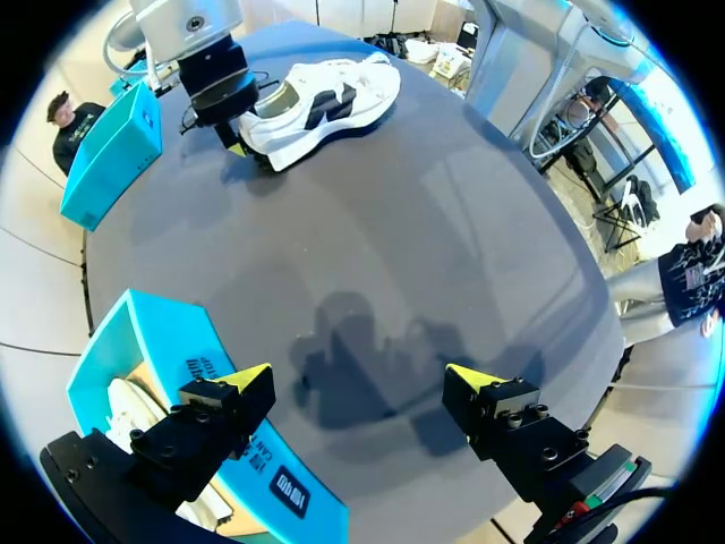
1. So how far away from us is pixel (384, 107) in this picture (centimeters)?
The range from the camera to pixel (384, 107) is 33.1cm.
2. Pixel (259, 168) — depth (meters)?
The estimated depth of pixel (259, 168) from the camera is 0.337m.
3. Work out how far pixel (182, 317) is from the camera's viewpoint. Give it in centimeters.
From the viewpoint of this photo, pixel (182, 317) is 22.4cm away.
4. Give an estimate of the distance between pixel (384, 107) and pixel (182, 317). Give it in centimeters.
The distance from pixel (384, 107) to pixel (182, 317) is 43.3cm.
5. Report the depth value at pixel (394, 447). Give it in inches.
In this image, the depth of pixel (394, 447) is roughly 10.0in.
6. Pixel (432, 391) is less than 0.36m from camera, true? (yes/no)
Yes
